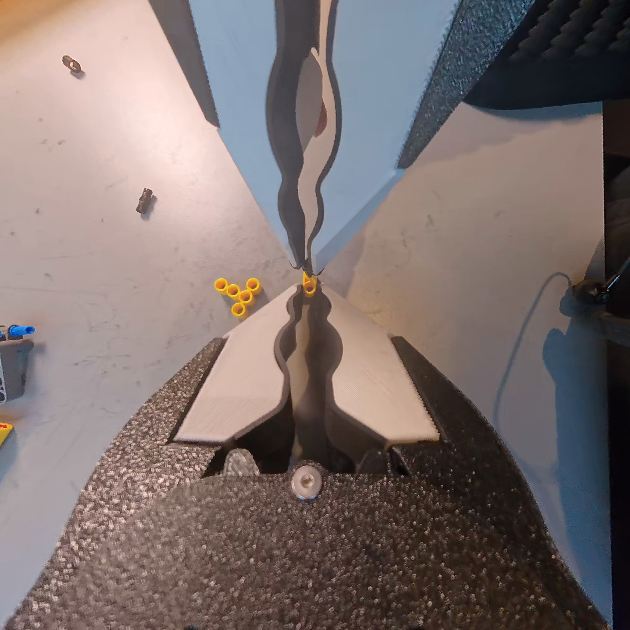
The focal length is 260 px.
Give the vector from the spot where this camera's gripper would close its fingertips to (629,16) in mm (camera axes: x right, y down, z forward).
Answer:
(210, -185, 23)

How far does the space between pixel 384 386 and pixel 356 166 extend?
6.7 centimetres

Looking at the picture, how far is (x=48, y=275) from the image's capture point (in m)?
0.159

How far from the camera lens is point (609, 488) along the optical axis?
12.8 centimetres

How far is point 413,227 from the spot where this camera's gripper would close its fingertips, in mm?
74

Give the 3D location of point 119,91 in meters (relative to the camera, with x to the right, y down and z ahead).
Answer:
(-0.142, -0.163, 0.193)

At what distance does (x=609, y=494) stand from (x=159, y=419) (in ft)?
0.660

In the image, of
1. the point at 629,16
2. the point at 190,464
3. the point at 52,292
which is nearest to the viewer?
the point at 190,464

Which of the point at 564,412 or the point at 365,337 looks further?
the point at 564,412

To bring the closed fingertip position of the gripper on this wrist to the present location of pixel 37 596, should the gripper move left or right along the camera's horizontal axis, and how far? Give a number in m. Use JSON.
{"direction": "left", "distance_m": 0.045}

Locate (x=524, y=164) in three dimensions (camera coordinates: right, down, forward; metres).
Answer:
(0.138, -0.099, 0.174)

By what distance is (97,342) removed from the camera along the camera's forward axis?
0.149 meters

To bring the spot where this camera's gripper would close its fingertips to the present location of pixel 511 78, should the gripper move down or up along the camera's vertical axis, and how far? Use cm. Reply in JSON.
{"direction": "up", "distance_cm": 14.0}

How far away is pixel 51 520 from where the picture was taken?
127mm

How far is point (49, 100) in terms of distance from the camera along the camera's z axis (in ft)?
0.627

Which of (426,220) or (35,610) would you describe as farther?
(426,220)

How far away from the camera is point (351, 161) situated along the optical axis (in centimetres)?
7.9

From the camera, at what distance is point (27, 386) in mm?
143

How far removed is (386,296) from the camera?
0.506 feet

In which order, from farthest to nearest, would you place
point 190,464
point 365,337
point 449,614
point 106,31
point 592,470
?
point 106,31, point 592,470, point 365,337, point 190,464, point 449,614

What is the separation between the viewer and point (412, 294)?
15.4cm

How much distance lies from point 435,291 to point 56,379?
0.217 m

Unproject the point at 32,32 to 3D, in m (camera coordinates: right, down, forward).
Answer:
(-0.221, -0.221, 0.207)

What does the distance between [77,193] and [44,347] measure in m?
0.100

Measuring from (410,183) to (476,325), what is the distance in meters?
0.099

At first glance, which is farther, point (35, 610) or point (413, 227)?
point (413, 227)

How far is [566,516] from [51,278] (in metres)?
0.303
